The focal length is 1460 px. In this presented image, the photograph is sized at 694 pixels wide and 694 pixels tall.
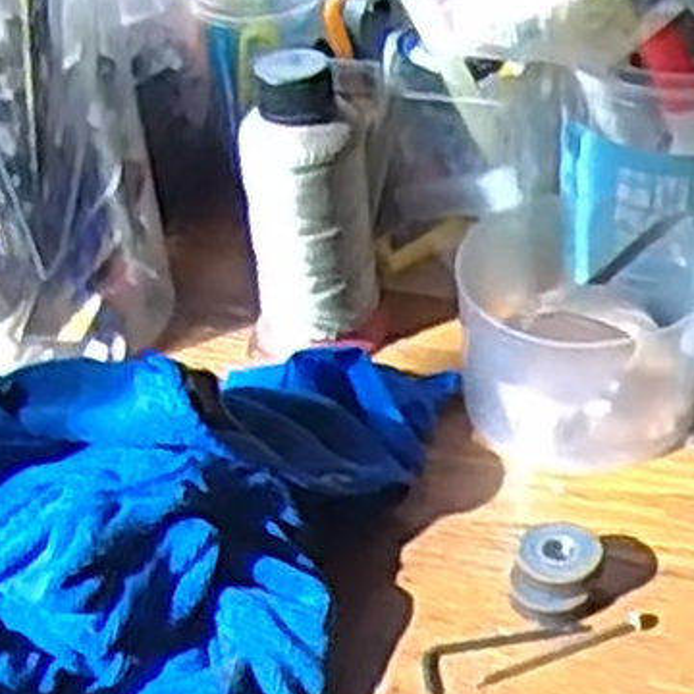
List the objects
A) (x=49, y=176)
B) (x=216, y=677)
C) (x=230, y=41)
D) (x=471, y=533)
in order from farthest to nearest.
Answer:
(x=230, y=41)
(x=49, y=176)
(x=471, y=533)
(x=216, y=677)

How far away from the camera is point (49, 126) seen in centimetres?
57.9

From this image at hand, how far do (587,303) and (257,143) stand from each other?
14.3 cm

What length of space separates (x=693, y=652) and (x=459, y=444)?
132mm

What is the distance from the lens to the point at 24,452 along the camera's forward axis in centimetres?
48.8

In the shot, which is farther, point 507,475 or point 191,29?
point 191,29

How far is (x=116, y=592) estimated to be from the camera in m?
0.455

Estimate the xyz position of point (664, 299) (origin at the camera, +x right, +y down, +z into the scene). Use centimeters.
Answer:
(13.1, -1.9, 60.5)

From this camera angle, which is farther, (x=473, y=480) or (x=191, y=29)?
(x=191, y=29)

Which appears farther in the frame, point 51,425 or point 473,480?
point 473,480

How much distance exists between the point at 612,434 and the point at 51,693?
23.0 cm

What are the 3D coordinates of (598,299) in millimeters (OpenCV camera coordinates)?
(100, -19, 580)

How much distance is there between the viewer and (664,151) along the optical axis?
582 mm

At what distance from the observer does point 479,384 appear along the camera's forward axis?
561 millimetres

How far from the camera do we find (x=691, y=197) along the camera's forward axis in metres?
0.571

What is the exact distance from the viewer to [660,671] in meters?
0.469

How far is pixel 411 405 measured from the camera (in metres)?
0.564

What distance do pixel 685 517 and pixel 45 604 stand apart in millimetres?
231

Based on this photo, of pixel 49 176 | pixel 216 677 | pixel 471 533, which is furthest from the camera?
pixel 49 176

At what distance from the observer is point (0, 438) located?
0.490 meters

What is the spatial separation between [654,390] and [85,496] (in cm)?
22.0

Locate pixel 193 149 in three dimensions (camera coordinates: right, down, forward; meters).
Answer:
(-0.073, -0.093, 0.695)
